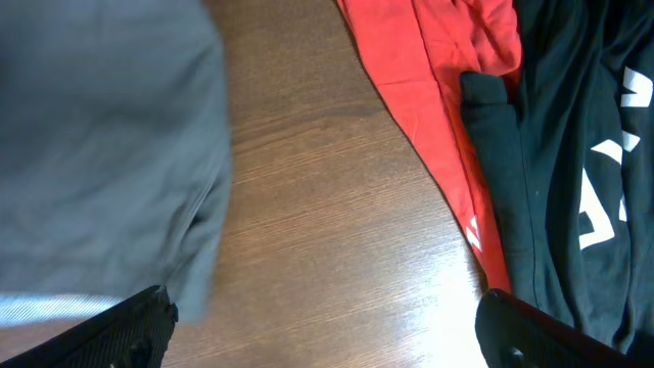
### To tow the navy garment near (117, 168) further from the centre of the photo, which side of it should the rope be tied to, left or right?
left

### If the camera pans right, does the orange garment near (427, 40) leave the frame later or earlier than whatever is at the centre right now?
later

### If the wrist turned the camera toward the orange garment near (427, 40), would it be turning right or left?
right

